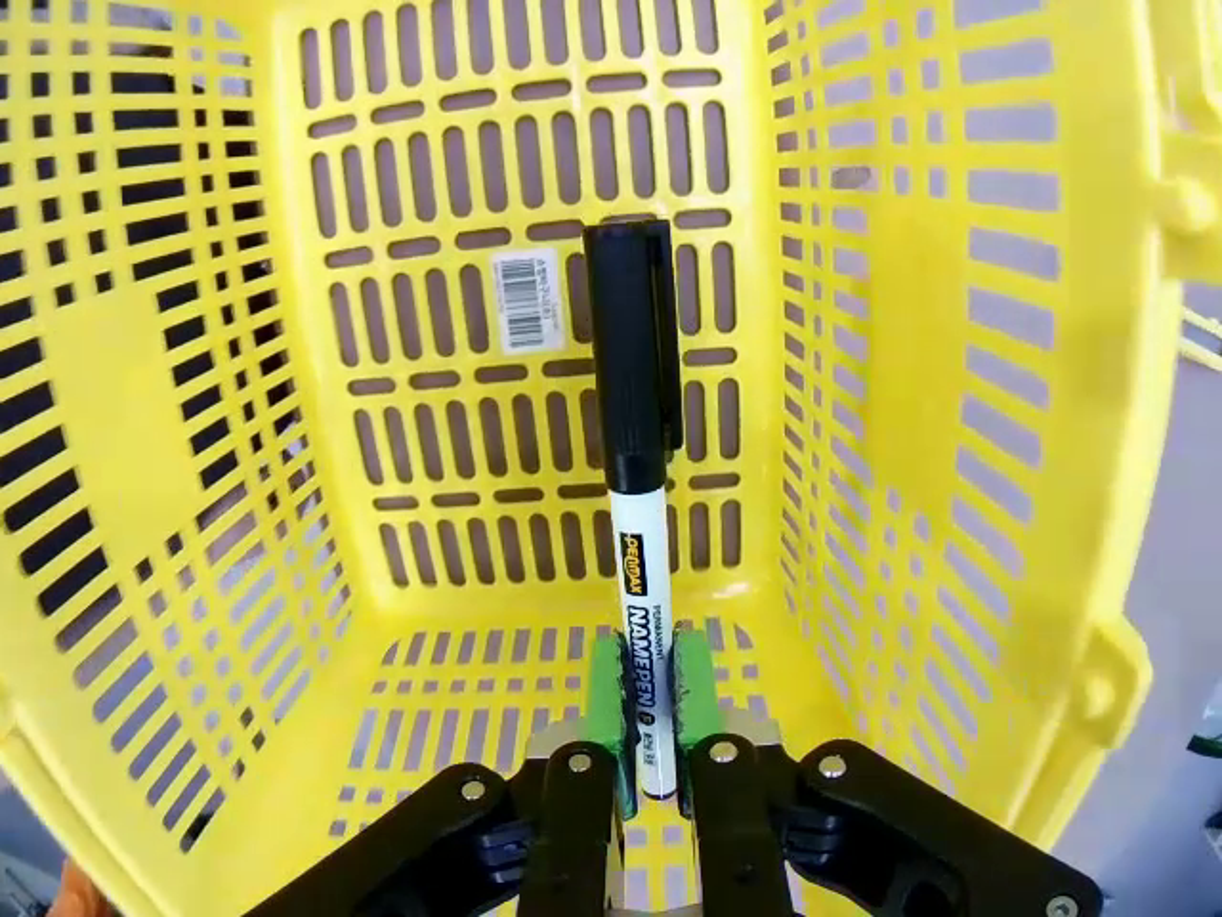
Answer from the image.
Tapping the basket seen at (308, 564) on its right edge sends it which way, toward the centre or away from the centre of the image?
away from the centre
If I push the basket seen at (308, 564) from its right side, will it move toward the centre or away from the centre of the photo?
away from the centre
